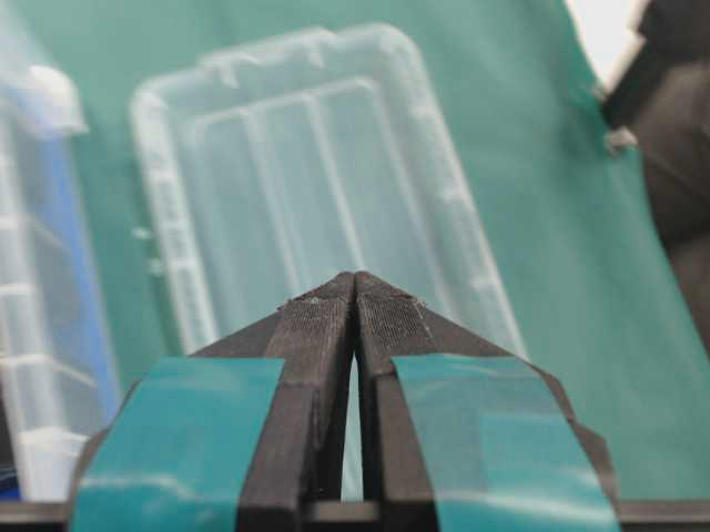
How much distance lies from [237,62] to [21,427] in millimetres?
290

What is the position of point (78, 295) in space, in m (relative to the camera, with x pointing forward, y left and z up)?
(0.428, 0.160, -0.021)

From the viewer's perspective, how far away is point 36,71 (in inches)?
18.37

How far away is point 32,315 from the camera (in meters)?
0.286

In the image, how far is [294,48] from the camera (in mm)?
484

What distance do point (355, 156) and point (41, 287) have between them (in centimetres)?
23.2

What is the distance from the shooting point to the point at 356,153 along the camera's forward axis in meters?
0.475

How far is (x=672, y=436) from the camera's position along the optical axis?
43.0 cm

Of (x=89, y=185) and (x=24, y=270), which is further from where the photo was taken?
(x=89, y=185)

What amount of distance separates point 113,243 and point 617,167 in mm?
339

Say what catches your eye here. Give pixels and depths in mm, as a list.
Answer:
- lid (310,188): 467 mm

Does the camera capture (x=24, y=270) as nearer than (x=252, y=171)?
Yes

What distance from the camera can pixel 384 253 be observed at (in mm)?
456

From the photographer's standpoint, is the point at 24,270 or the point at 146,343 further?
the point at 146,343

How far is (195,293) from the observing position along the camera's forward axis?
445 mm

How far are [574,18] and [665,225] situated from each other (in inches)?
6.41

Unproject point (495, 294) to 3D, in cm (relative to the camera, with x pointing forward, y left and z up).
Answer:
(42.9, -9.3, -2.0)

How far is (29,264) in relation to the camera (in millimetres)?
296
